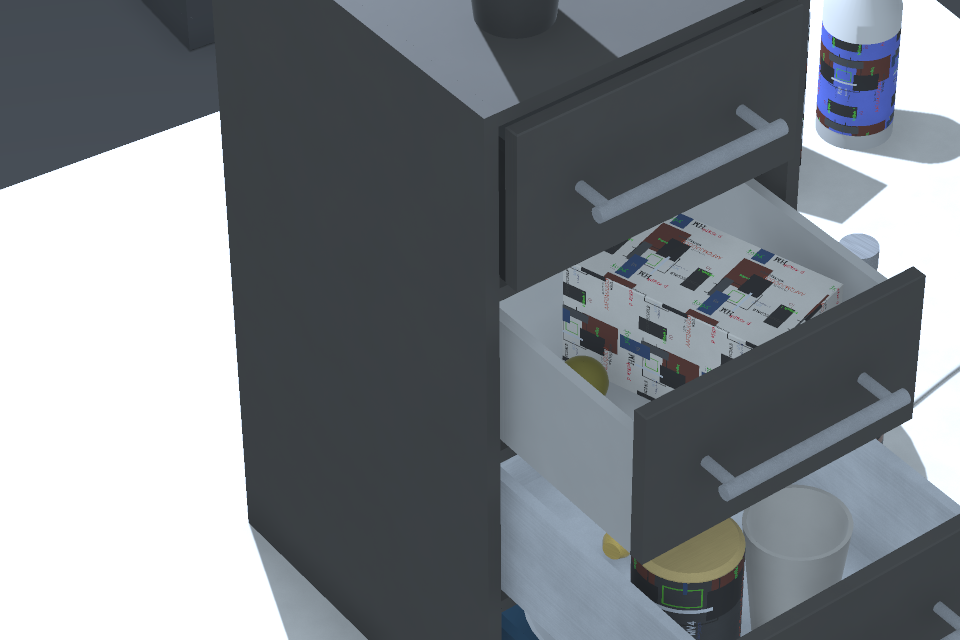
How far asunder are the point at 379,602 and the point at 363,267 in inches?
12.17

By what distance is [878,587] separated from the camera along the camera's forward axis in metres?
2.208

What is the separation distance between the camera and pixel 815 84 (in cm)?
307.2

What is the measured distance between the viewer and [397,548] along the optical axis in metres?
2.440

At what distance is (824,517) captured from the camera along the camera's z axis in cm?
229.4

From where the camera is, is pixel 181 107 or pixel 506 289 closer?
pixel 506 289

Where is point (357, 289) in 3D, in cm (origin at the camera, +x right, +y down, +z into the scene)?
(-8.2, -2.1, 232.8)

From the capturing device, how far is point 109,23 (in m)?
4.662

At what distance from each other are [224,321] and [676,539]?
725 millimetres

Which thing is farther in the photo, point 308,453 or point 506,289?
point 308,453

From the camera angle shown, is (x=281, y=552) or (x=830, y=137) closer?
(x=281, y=552)

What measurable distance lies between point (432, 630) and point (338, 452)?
0.142 meters

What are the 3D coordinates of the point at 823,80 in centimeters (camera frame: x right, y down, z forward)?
(29.5, -20.6, 297.4)

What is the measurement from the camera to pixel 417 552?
241.6 centimetres

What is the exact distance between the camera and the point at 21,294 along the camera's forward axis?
2.856 meters

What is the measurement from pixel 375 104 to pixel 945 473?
0.691m

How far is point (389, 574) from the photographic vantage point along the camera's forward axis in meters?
2.469
